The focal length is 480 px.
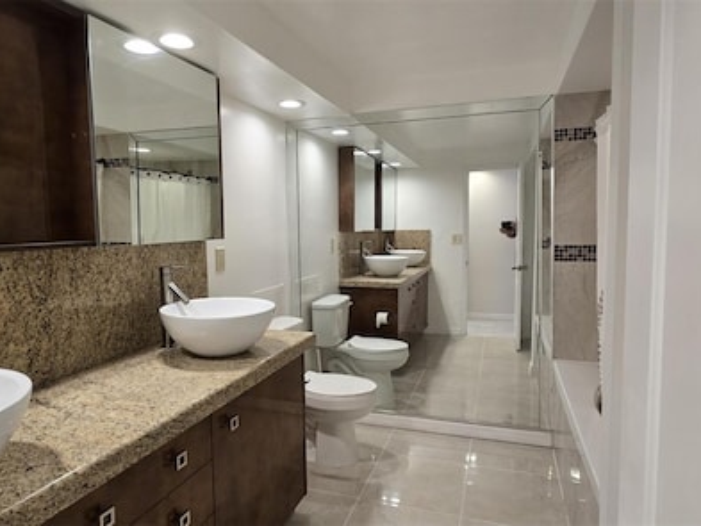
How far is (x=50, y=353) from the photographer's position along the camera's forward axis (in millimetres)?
1541

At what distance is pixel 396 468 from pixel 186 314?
147 cm

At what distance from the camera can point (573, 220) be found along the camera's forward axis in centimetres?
261

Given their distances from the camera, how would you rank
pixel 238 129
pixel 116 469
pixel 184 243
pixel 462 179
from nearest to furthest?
1. pixel 116 469
2. pixel 184 243
3. pixel 238 129
4. pixel 462 179

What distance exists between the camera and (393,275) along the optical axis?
427cm

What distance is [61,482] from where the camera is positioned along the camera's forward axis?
0.94m

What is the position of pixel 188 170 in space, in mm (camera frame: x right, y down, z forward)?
(-723, -412, 2098)

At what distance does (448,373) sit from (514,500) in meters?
1.71

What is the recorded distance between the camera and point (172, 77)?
1.95 m

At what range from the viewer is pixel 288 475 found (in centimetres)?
199

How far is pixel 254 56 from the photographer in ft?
6.48

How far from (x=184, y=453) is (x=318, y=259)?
7.80ft

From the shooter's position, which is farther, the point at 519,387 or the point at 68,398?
the point at 519,387

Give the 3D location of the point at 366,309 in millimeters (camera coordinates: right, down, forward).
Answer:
(130, 385, 3957)

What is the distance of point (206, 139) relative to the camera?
2.15 metres

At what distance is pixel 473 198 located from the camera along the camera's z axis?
18.5 feet

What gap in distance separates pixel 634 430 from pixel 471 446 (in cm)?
228

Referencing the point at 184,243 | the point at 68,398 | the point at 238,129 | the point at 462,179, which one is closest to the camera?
the point at 68,398

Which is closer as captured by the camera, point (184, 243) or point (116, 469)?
point (116, 469)

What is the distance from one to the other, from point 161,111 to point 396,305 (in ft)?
8.42

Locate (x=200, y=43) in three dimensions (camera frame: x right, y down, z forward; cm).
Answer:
(-59, -86, 185)

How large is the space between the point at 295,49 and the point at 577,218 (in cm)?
172

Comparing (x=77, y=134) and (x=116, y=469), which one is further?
(x=77, y=134)
